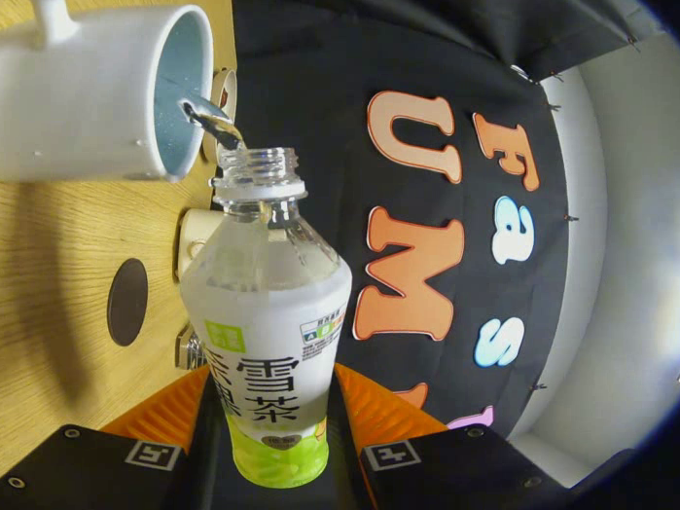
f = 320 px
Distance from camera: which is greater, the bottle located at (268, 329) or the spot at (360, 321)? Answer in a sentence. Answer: Out of the bottle located at (268, 329) and the spot at (360, 321), the one further from the camera is the spot at (360, 321).
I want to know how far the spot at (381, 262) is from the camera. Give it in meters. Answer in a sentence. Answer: Seen from the camera, the spot at (381, 262) lies at a depth of 0.765 m.
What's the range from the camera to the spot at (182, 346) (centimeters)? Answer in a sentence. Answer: The spot at (182, 346) lies at roughly 44.1 cm from the camera.
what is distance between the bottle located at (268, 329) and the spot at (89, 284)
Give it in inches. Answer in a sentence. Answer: As the crow flies, the bottle located at (268, 329) to the spot at (89, 284) is 8.4 in.
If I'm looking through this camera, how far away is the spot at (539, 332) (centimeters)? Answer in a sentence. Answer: The distance between the lens and the spot at (539, 332) is 102.4 cm.
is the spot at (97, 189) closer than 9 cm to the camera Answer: no
